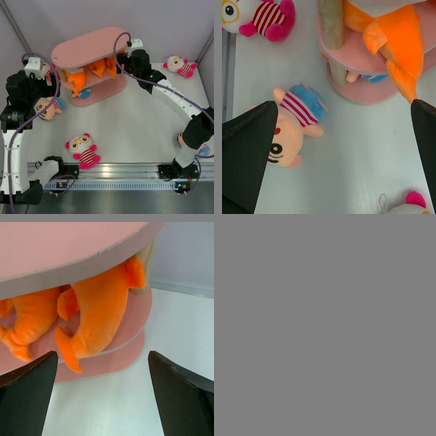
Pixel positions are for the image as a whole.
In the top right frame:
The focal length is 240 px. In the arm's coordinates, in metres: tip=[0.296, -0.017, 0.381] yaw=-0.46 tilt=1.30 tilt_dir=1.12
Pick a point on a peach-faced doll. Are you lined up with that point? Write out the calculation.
Peach-faced doll: at (288, 130)
Going straight down, the gripper lands at: (350, 159)
Error right in the image ≈ -0.109 m
Error up in the image ≈ 0.043 m
Image right, in the arm's axes = (cos(yaw), sin(yaw)) = (cos(-0.46), sin(-0.46)) = (0.896, -0.444)
Image up, in the arm's axes = (-sin(yaw), cos(yaw)) = (0.444, 0.896)
Move = error right × image right + error up × image up = -0.109 × (0.896, -0.444) + 0.043 × (0.444, 0.896) = (-0.079, 0.087) m
Target = tip + move = (0.296, -0.017) + (-0.079, 0.087) = (0.217, 0.070) m
Length of the move = √((-0.079)² + 0.087²) = 0.118 m
Lined up (within 0.02 m)? 0.118 ≥ 0.02, so no
